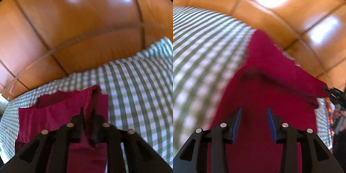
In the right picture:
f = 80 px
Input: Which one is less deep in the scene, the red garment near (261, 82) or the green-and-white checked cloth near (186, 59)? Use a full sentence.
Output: In the comparison between the red garment near (261, 82) and the green-and-white checked cloth near (186, 59), the closer to the camera is the green-and-white checked cloth.
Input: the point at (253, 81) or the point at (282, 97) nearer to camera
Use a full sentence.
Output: In the comparison between the point at (253, 81) and the point at (282, 97), the closer to the camera is the point at (253, 81).
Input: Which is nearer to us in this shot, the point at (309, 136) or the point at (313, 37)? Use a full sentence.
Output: The nearer to the camera, of the point at (309, 136) and the point at (313, 37), is the point at (309, 136).
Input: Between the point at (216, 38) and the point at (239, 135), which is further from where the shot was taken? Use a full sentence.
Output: Out of the point at (239, 135) and the point at (216, 38), the one further from the camera is the point at (216, 38).
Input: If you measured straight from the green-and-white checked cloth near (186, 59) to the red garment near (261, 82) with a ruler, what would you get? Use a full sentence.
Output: Measured point to point, the green-and-white checked cloth near (186, 59) and the red garment near (261, 82) are 18 cm apart.
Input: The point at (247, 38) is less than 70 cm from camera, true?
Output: Yes
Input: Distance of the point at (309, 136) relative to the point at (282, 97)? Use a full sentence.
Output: The real-world distance between the point at (282, 97) and the point at (309, 136) is approximately 16 cm.
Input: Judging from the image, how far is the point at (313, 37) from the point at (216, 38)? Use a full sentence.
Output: The 3D distance between the point at (313, 37) and the point at (216, 38) comes to 55 cm.
